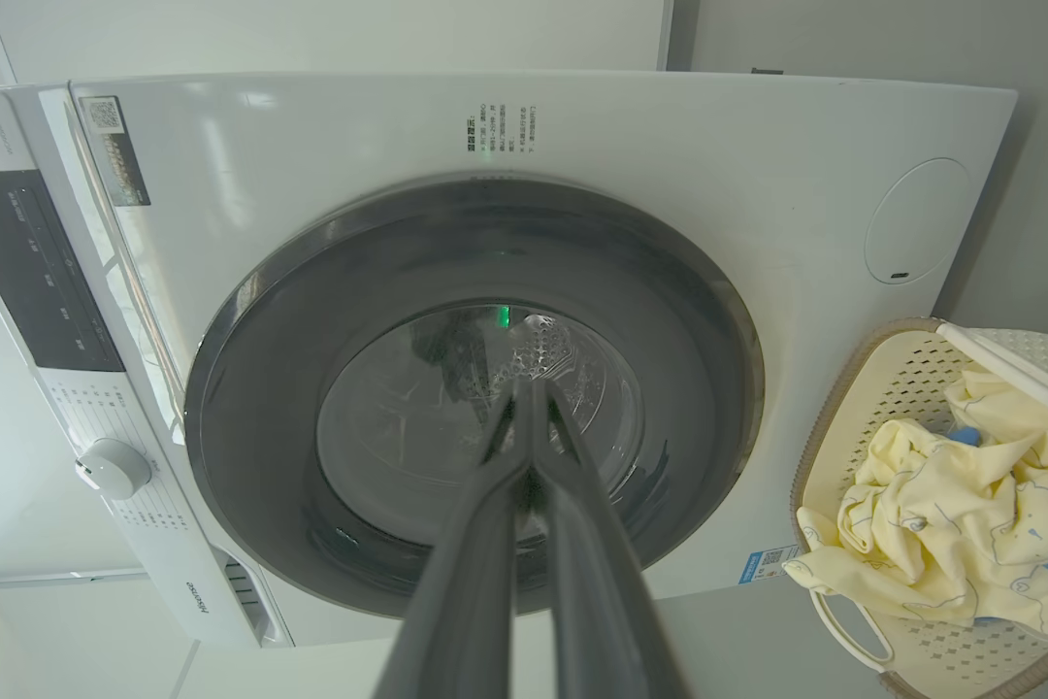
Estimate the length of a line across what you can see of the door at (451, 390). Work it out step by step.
Actual size ≈ 38.0 cm
Opposite edges: (188, 443), (755, 331)
Apparent size = √((755 − 188)² + (443 − 331)²) = 578 px
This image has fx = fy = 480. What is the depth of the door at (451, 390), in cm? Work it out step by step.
Distance from the camera = focal length × actual size / apparent size = 480 × 38.0 / 578 = 31.6 cm
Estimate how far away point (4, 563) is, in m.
1.024
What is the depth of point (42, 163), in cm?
24.4
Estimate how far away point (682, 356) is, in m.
0.337
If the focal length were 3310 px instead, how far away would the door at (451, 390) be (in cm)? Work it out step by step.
Distance from the camera = focal length × actual size / apparent size = 3310 × 38.0 / 578 = 217.6 cm
